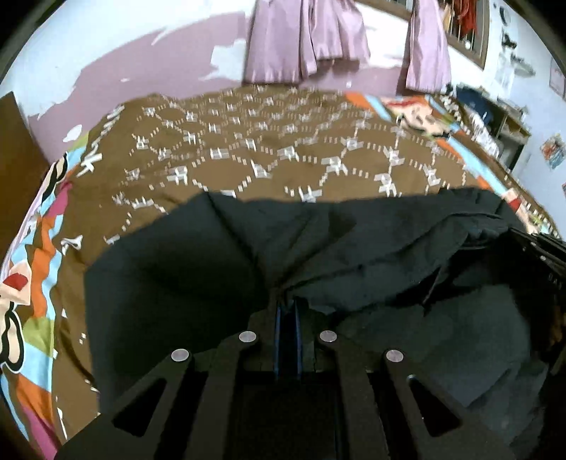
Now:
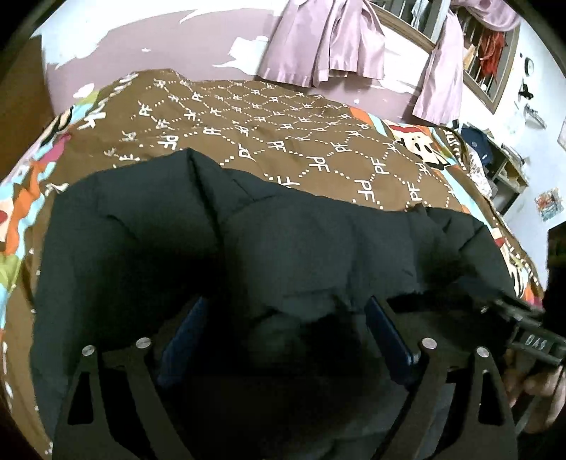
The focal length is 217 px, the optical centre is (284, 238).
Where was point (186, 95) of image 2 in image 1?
[180, 117]
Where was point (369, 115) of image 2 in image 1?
[366, 98]
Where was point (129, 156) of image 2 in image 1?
[141, 201]
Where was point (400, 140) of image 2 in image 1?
[401, 116]
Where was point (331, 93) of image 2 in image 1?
[321, 81]
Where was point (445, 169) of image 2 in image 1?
[450, 137]
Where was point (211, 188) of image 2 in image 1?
[245, 231]
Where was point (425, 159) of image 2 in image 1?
[429, 132]
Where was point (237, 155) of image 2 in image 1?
[254, 176]
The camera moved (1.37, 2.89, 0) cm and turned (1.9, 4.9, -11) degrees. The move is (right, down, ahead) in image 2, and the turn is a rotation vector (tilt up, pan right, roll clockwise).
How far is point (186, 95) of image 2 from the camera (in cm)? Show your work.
In image 1: (180, 117)
Lens distortion: too large to triangulate
Estimated depth: about 38.9 cm
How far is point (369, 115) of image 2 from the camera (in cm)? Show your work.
In image 1: (366, 98)
Lens distortion: too large to triangulate
Estimated depth: about 63.3 cm
